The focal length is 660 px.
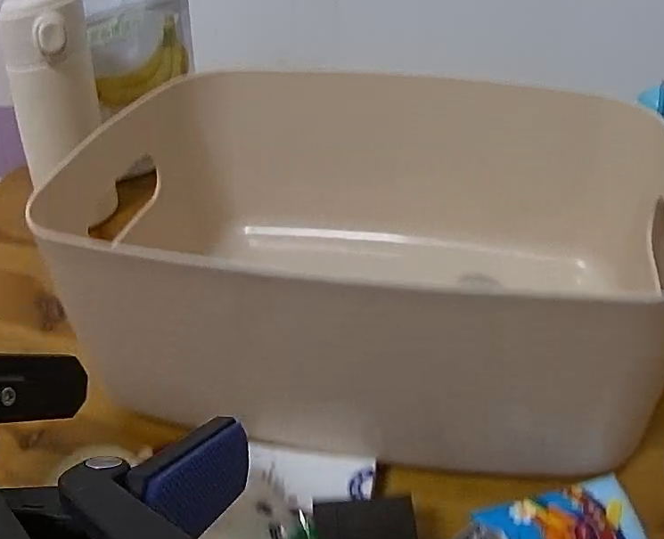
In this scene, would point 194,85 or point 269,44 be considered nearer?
point 194,85

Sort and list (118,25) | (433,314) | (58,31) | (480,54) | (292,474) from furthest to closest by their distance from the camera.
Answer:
(480,54) > (118,25) > (58,31) > (292,474) > (433,314)

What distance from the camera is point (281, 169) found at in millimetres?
440

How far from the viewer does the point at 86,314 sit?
0.283 meters

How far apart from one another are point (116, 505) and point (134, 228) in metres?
0.308

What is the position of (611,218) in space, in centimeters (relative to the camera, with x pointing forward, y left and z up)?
(37.4, -16.7, 3.1)

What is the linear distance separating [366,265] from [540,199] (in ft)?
0.385

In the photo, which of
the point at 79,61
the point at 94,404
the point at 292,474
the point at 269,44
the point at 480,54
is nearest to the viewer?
the point at 292,474

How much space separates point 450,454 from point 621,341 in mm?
95

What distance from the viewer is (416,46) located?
647 mm

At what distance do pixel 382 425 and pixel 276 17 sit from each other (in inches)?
21.05

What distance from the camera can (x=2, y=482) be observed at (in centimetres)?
30.3

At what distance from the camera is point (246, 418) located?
293 millimetres

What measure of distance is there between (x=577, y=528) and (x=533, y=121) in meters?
0.238

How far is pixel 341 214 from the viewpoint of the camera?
0.445m

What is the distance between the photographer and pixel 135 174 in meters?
0.555

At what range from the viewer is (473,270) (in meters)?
0.408

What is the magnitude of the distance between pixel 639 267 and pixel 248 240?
0.844 feet

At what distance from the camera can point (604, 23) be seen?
1.867 ft

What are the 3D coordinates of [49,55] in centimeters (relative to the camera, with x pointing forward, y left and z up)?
(40.7, 19.7, 14.0)

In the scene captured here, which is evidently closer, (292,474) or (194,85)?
(292,474)

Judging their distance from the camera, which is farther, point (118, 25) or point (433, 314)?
point (118, 25)

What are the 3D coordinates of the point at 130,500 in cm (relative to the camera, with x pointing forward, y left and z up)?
(8.4, 2.8, -3.1)
